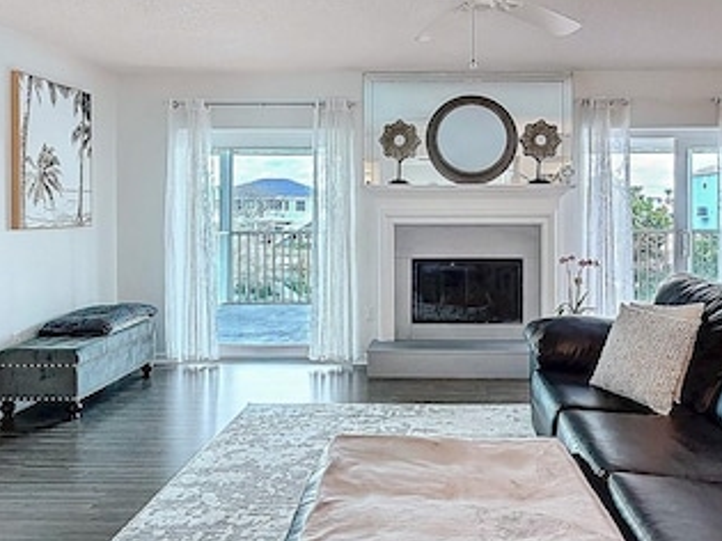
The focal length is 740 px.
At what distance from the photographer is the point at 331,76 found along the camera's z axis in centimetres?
632

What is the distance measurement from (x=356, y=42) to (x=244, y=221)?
96.5 inches

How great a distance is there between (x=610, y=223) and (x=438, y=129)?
66.1 inches

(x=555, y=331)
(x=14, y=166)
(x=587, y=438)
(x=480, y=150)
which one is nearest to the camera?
(x=587, y=438)

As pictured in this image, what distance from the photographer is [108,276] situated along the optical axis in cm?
665

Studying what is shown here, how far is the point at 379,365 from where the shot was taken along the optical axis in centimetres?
599

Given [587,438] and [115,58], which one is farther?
[115,58]

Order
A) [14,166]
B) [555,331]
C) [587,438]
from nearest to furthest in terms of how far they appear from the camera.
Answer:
[587,438], [555,331], [14,166]

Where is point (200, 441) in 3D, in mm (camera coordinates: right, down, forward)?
(-889, 954, 4402)

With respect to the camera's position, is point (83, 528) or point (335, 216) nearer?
point (83, 528)

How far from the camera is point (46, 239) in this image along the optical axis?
564cm

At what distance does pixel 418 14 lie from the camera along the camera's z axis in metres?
4.35

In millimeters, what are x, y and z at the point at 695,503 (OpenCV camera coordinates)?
(935, 646, 2034)

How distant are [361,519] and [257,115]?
5.07 meters

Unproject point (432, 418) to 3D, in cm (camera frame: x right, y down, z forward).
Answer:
(47, 93, 478)

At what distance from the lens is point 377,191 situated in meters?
6.27

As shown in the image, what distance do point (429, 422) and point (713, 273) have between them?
3315 millimetres

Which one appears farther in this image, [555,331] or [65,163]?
[65,163]

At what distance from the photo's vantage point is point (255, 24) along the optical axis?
4698 millimetres

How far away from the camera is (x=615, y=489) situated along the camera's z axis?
2.24m

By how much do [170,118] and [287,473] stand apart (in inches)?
147

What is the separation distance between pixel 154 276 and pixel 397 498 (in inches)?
199

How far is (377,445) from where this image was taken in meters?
2.49
